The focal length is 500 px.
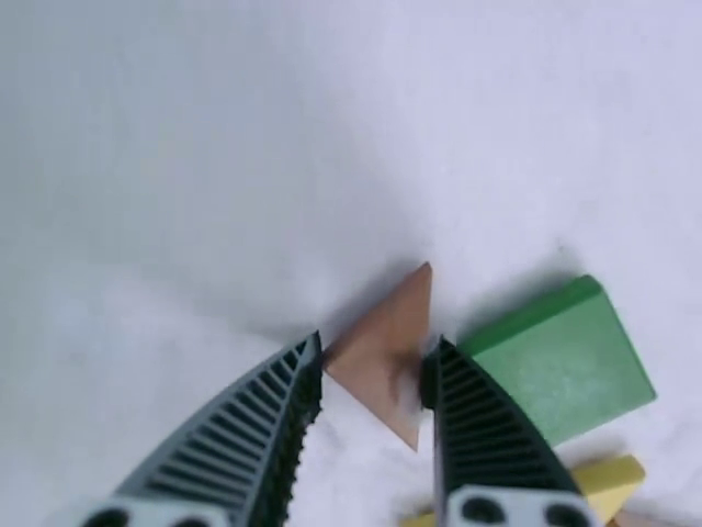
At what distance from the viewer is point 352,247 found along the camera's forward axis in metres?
0.118

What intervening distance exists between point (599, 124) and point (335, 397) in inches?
3.59

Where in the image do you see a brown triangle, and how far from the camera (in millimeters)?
[384,351], 119 millimeters

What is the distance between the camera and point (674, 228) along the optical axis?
11.9 centimetres

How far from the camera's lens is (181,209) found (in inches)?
4.48

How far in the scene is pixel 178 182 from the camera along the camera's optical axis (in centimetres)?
11.2

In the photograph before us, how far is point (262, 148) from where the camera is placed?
109 mm

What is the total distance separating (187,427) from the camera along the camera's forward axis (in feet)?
0.313

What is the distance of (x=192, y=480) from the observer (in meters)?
0.086

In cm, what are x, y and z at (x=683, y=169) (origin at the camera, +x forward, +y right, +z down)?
(11.4, 7.9, -2.0)

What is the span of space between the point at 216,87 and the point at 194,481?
7.6cm

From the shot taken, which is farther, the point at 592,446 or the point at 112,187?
the point at 592,446

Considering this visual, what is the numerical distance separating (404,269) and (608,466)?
7.8 centimetres

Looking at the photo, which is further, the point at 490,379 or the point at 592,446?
the point at 592,446

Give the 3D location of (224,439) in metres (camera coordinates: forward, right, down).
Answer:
(0.094, -0.021, 0.034)

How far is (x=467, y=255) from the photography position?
0.121 m

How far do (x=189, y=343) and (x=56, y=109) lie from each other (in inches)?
2.42
